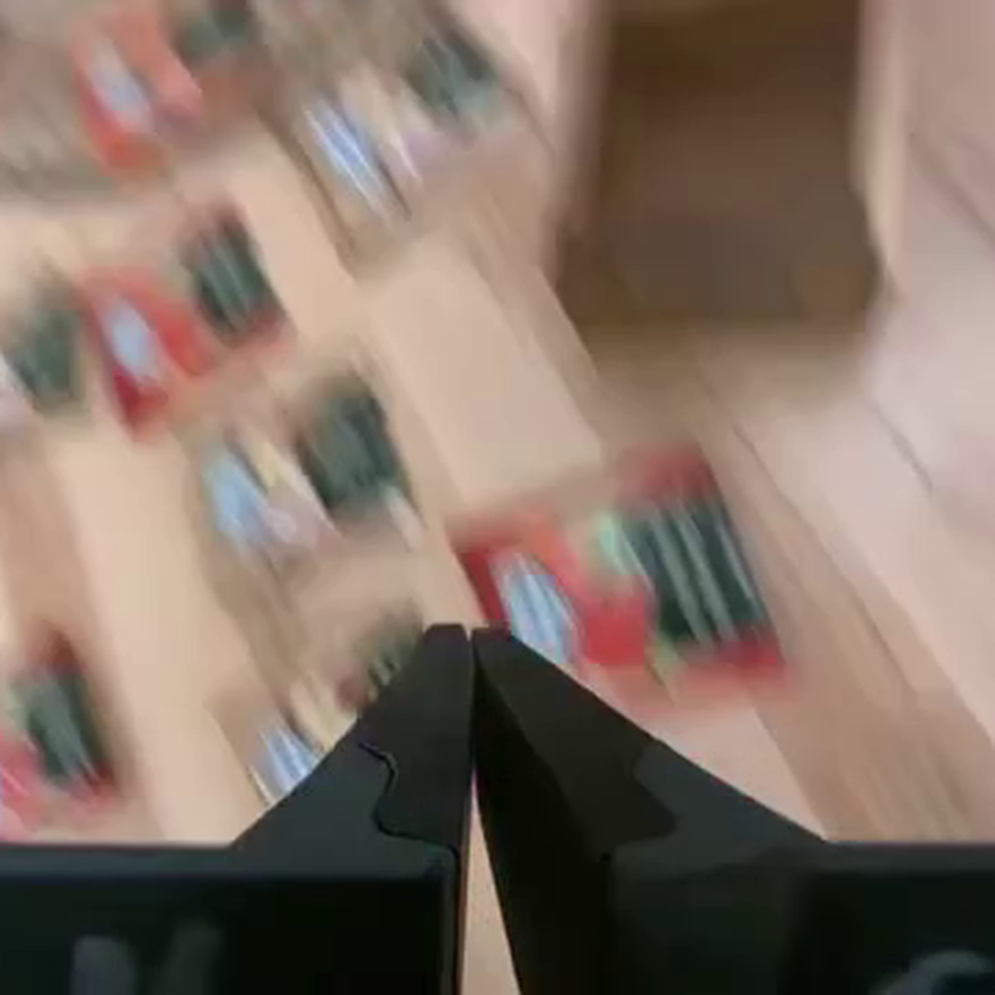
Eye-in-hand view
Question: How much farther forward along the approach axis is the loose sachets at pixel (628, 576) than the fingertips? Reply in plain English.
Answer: The gripper's remaining advance to be level with the loose sachets at pixel (628, 576) is 12.9 centimetres.

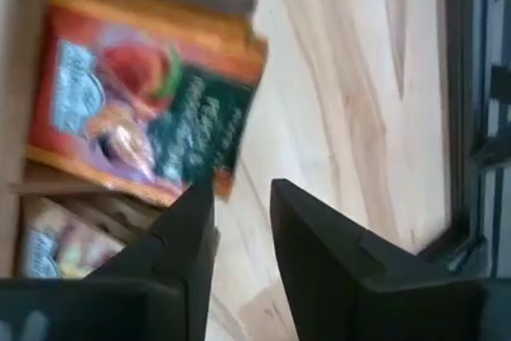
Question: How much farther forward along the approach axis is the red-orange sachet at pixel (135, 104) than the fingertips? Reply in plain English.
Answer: The gripper's remaining advance to be level with the red-orange sachet at pixel (135, 104) is 3.4 centimetres.

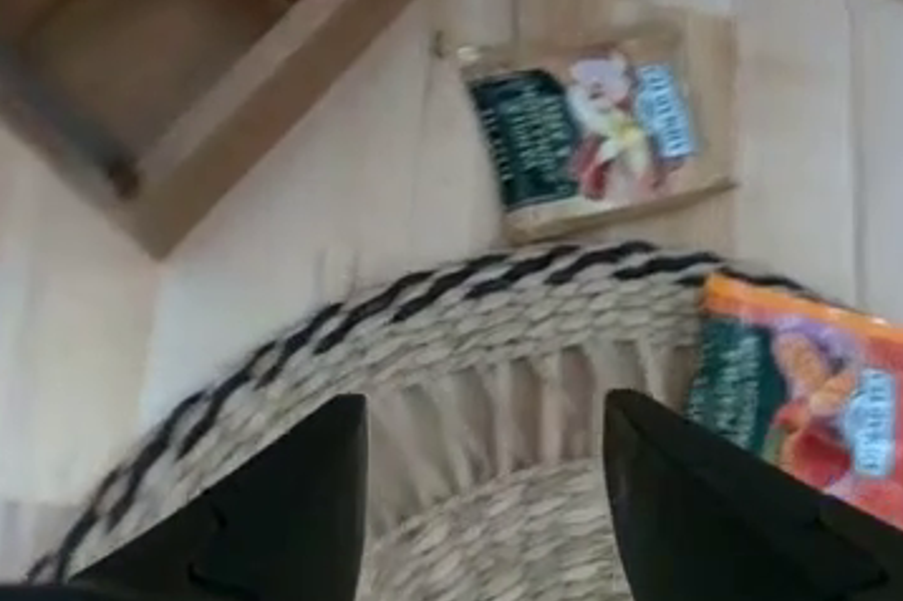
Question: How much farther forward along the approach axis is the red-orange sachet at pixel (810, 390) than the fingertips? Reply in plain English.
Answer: The gripper's remaining advance to be level with the red-orange sachet at pixel (810, 390) is 12.1 centimetres.

